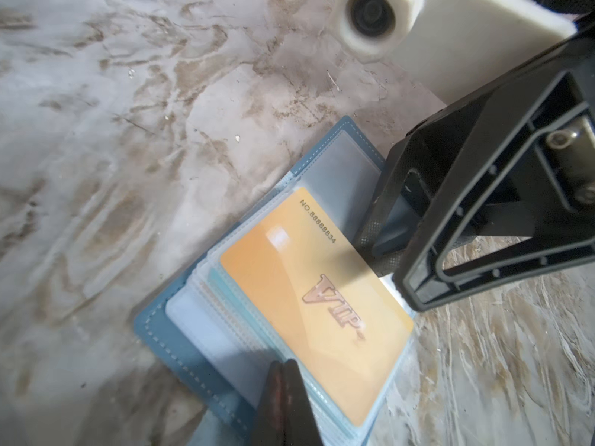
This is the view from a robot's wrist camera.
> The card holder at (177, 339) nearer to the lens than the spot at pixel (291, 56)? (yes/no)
yes
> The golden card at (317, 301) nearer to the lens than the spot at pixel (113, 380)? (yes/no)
no
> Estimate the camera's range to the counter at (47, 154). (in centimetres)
approx. 9.4cm
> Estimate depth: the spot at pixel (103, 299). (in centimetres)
approx. 8.5cm
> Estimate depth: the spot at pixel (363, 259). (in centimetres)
approx. 12.5cm
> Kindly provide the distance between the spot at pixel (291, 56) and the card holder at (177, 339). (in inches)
approx. 7.6in
